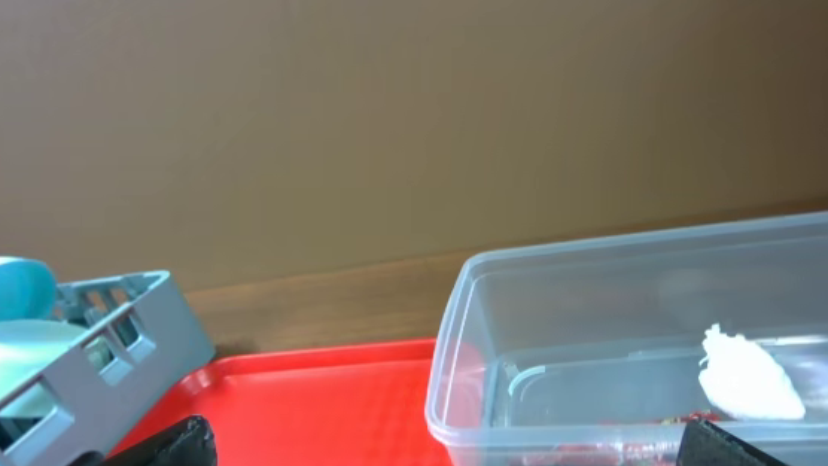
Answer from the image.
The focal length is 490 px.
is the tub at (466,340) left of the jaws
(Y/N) N
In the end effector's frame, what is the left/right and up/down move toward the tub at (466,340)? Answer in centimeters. right by 1.1 centimetres, then down by 9.8 centimetres
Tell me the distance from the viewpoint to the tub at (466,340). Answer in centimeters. ~30.3 centimetres
